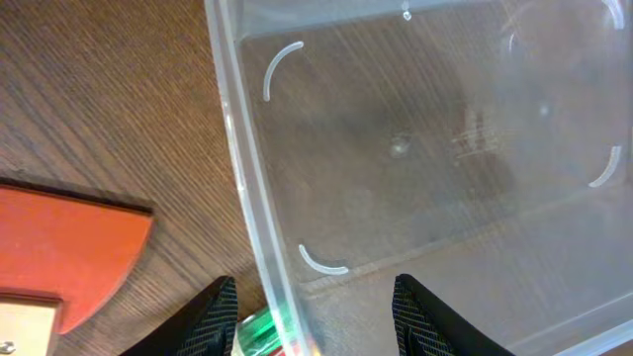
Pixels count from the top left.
end effector tip to the container seen at (429, 115) distance (cm): 16
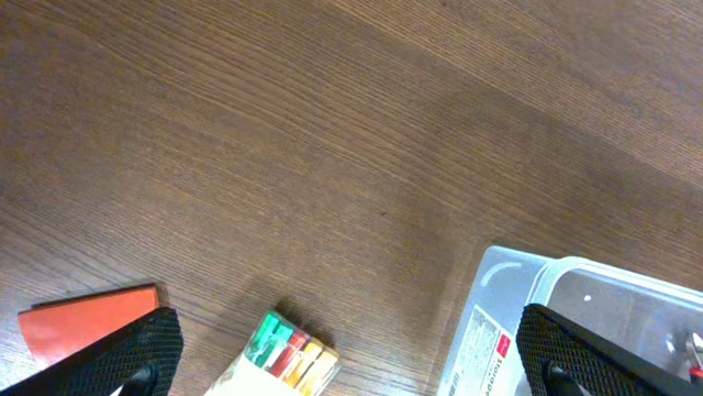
end effector tip to the container seen at (640, 311) distance (cm): 35
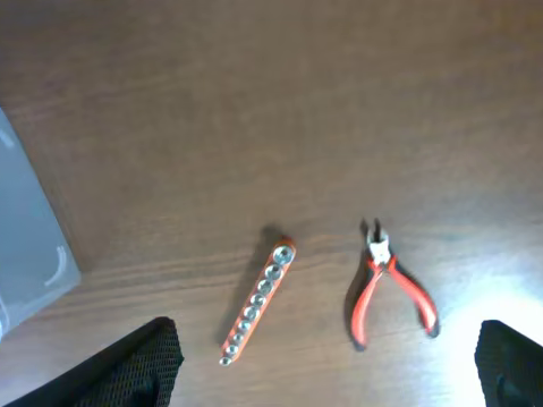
end effector tip to the pliers seen at (381, 263) distance (cm): 22
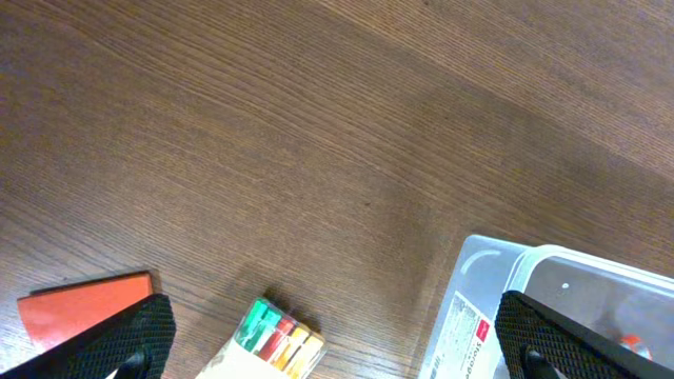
end effector tip to the white label seen at (459, 361) distance (cm): 18
